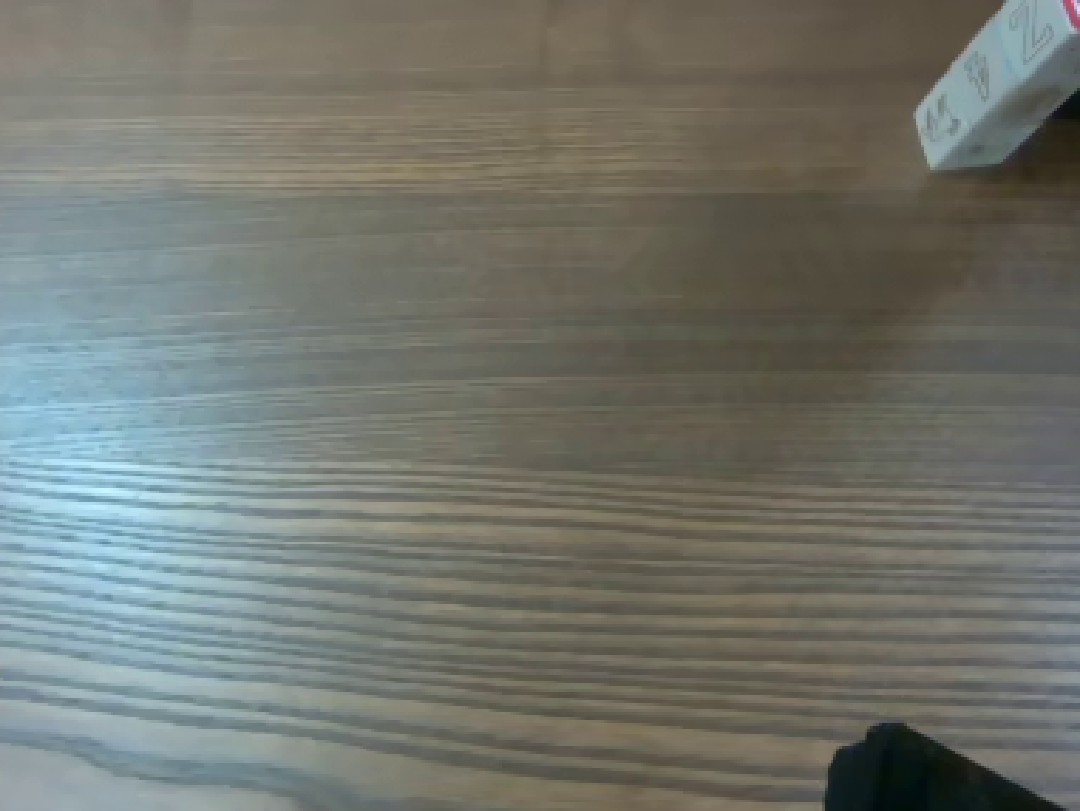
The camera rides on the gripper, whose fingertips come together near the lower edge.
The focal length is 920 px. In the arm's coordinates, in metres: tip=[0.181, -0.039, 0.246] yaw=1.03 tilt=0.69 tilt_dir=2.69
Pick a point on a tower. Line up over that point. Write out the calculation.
Tower: at (1036, 60)
Where the gripper would land: (459, 700)
Offset right in the image ≈ 0.196 m
Offset up in the image ≈ 0.212 m
Image right, in the arm's axes = (cos(yaw), sin(yaw)) = (cos(1.03), sin(1.03)) = (0.515, 0.857)
Image up, in the arm's axes = (-sin(yaw), cos(yaw)) = (-0.857, 0.515)
Move = offset right * image right + offset up * image up = 0.196 * (0.515, 0.857) + 0.212 * (-0.857, 0.515) = (-0.081, 0.277) m
Goal = tip + move = (0.181, -0.039) + (-0.081, 0.277) = (0.100, 0.238) m
Length of the move = sqrt((-0.081)^2 + 0.277^2) = 0.289 m
Lined up to begin with (within 0.02 m)? 0.289 >= 0.02, so no
